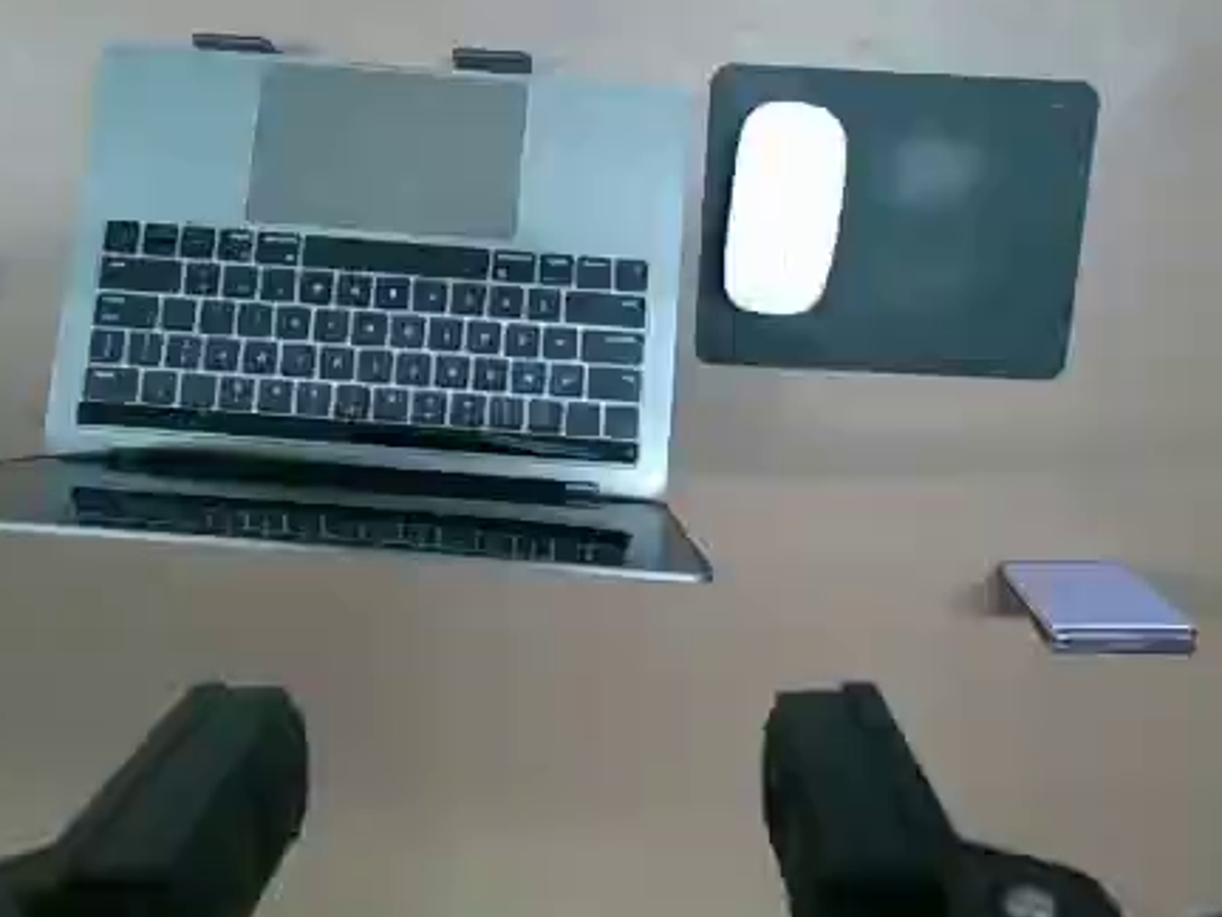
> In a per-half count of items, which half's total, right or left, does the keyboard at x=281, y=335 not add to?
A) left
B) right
B
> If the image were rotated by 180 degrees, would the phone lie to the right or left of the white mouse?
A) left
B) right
A
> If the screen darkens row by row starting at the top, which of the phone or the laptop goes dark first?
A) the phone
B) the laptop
B
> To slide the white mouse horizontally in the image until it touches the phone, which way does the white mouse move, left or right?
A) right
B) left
A
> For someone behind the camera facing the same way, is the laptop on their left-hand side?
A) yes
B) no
A
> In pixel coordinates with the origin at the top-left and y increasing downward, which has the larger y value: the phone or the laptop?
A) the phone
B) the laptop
A
